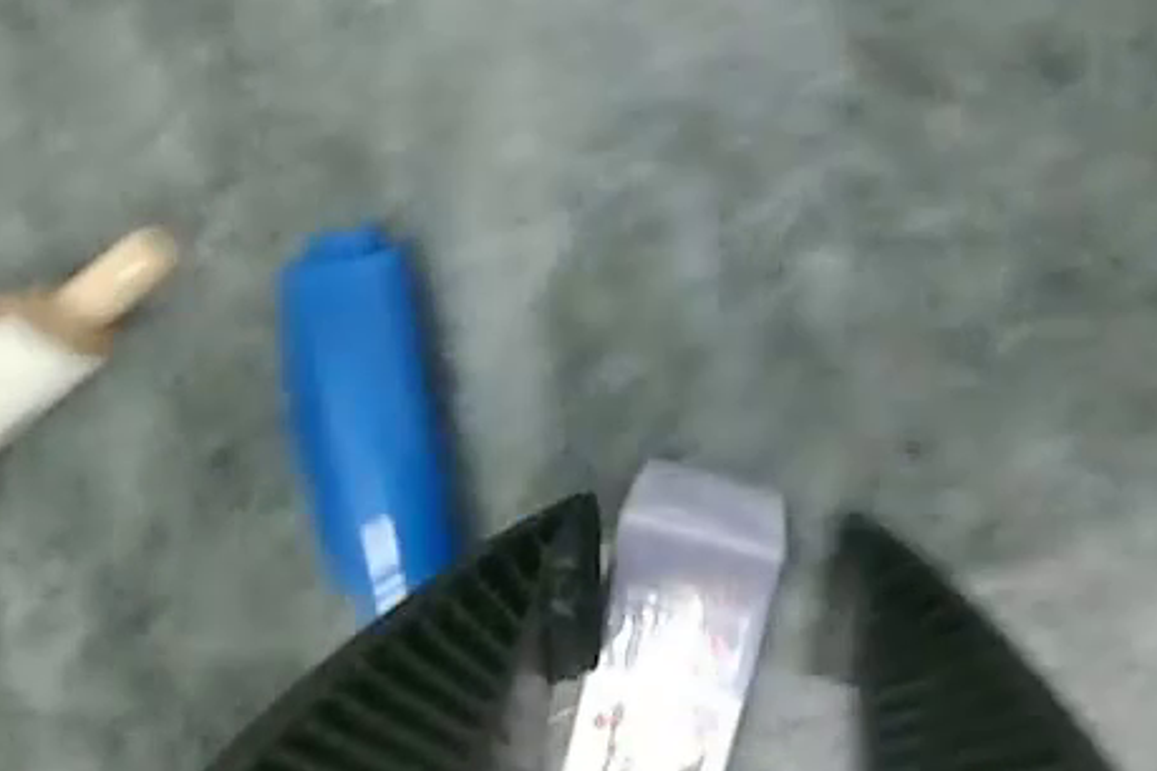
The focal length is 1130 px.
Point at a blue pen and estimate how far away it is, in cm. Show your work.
Position in the image: (364, 416)
Opposite edges: (294, 433), (446, 408)
Span in the image = √((446 − 294)² + (433 − 408)²) = 154 px
Actual span ≈ 1.6 cm
Distance from the camera = focal length × actual span / span in the image = 1130 × 1.6 / 154 = 11.7 cm
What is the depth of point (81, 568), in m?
0.137
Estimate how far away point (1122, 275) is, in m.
0.109
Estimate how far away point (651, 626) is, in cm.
11.8
